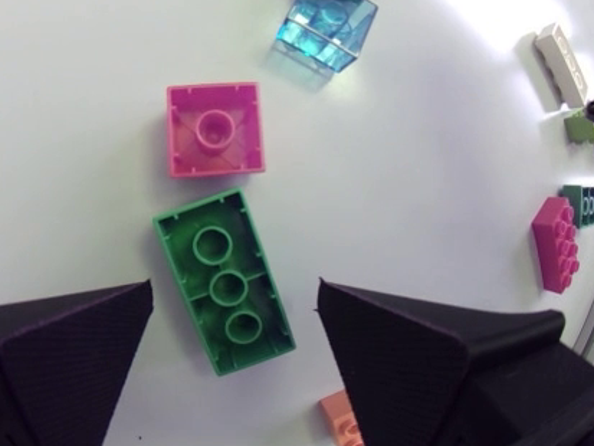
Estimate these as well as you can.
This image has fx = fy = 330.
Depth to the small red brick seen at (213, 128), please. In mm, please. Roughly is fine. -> About 105 mm
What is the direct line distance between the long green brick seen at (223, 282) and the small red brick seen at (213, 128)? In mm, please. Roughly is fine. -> About 53 mm
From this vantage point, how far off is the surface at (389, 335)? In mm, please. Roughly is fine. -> About 76 mm
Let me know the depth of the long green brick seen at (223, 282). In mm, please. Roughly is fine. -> About 111 mm
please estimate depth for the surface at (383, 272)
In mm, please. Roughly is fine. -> About 149 mm
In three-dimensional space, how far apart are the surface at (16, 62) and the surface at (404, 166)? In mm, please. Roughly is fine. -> About 188 mm
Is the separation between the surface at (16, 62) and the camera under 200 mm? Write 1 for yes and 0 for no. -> 1
